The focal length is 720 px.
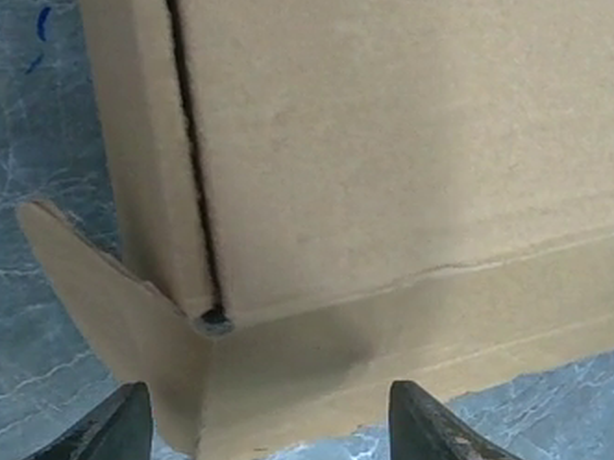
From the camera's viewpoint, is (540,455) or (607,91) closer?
(607,91)

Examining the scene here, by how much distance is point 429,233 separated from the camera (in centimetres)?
12.6

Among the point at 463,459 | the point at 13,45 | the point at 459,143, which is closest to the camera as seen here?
the point at 463,459

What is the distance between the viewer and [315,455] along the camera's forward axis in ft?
0.683

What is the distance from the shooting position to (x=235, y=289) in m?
0.111

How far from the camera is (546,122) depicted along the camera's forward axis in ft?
0.440

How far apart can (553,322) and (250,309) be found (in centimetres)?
8.8

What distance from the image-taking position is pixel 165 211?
0.107m

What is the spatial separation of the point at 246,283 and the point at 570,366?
0.171 metres

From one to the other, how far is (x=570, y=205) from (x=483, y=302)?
0.080 ft

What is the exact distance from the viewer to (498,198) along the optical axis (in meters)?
0.132

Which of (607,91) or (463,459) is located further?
(607,91)

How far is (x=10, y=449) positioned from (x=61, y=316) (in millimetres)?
36

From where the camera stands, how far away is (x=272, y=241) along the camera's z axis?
0.367 ft

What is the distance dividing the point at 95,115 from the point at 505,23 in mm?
92

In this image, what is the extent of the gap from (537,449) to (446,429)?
15.2 centimetres

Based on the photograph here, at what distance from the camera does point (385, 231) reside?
0.121m

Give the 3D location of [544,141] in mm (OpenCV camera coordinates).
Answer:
(43, -16, 135)

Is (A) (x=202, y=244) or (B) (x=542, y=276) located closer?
(A) (x=202, y=244)

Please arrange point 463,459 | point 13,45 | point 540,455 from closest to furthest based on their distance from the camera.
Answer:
point 463,459 < point 13,45 < point 540,455

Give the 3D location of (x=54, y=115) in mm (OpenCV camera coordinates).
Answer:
(-57, -26, 165)

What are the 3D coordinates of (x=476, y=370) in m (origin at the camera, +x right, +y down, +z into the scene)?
(0.041, 0.034, 0.173)

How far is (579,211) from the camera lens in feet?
0.462
